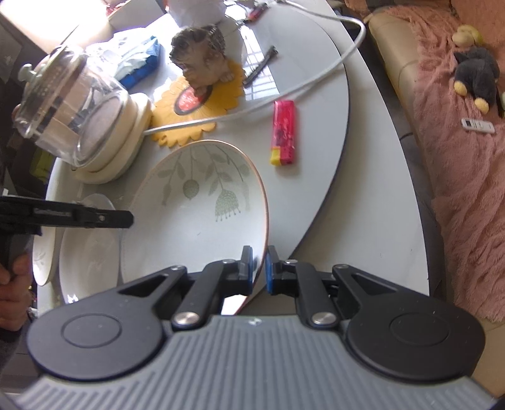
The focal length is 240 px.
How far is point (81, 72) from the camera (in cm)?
20.1
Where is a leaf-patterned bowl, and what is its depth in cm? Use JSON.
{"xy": [199, 207], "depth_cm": 19.2}
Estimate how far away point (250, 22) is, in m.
0.359
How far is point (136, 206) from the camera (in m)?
0.209
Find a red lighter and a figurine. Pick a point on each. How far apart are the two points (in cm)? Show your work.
Red lighter: pixel (283, 138), depth ≈ 23.1 cm
Figurine: pixel (197, 51), depth ≈ 25.2 cm
Gap across the image ≈ 16.1 cm
Depth gap = 25.2 - 23.1 = 2.1 cm
Distance = √(gap across the image² + depth gap²) = √(16.1² + 2.1²) = 16.2 cm
